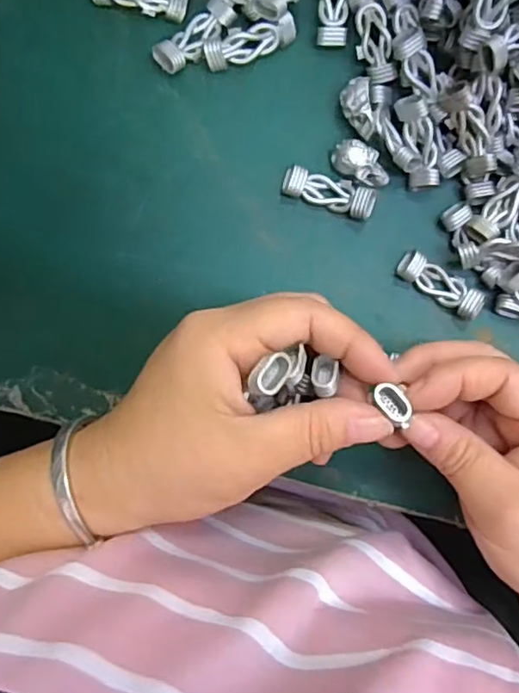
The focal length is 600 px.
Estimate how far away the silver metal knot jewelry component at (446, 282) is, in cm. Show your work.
Edges: (400, 261), (482, 310)
True size ≈ 4.8 cm
Size in the image = sqrt((482 - 400)^2 + (310 - 261)^2) = 96 px
Distance = focal length * true size / size in the image = 600 * 4.8 / 96 = 30.0 cm
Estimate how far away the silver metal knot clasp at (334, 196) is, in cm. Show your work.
Edges: (282, 178), (374, 207)
True size ≈ 4.8 cm
Size in the image = sqrt((374 - 282)^2 + (207 - 178)^2) = 96 px
Distance = focal length * true size / size in the image = 600 * 4.8 / 96 = 30.0 cm
